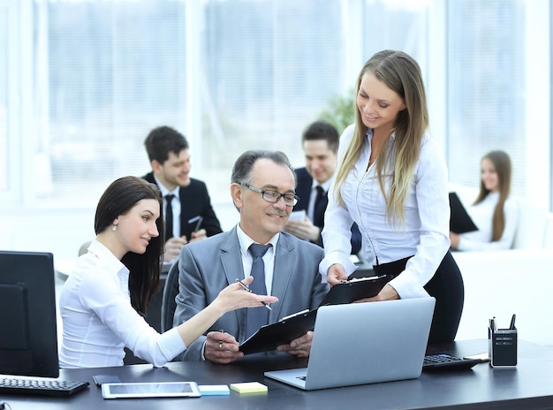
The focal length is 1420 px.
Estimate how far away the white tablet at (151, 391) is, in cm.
375.4
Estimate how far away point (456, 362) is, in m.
4.199
